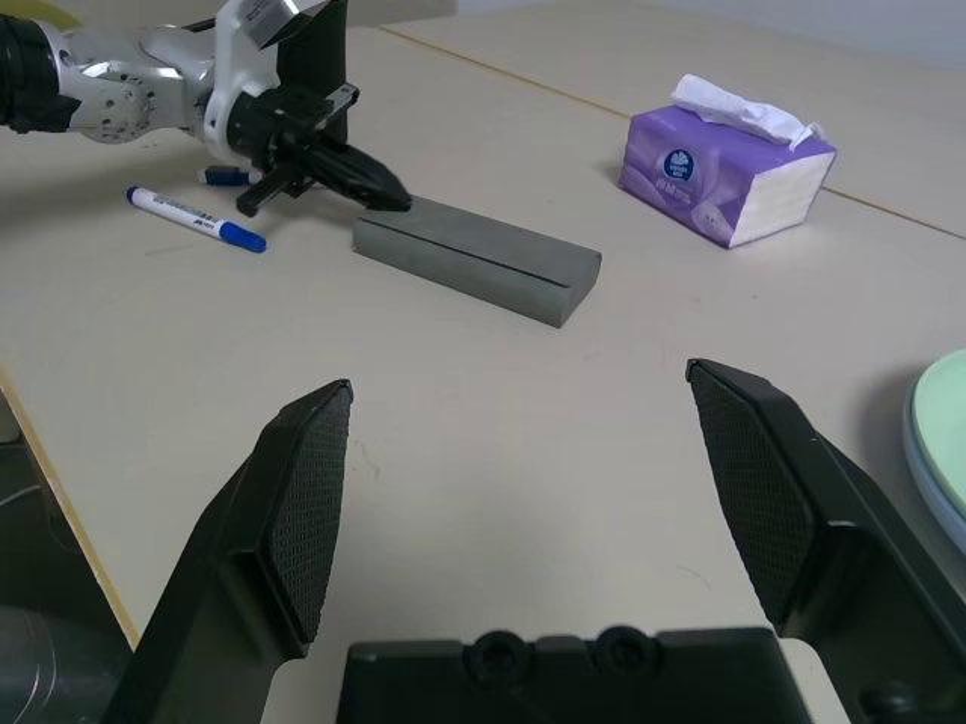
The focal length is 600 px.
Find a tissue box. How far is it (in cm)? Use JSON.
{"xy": [732, 169], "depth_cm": 40.5}
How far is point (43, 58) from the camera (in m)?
0.341
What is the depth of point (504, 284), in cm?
35.4
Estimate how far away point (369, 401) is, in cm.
30.0
